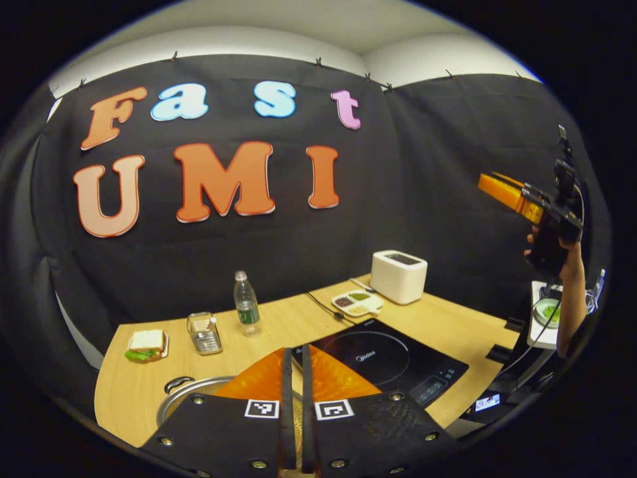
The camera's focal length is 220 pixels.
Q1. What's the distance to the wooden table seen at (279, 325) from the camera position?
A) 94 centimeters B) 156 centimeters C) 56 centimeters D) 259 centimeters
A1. C

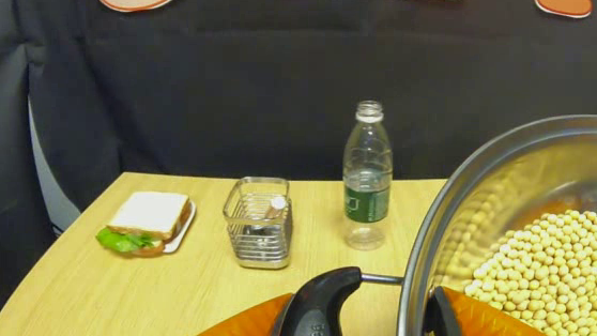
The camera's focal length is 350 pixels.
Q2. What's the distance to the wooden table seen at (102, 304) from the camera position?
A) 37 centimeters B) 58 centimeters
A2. A

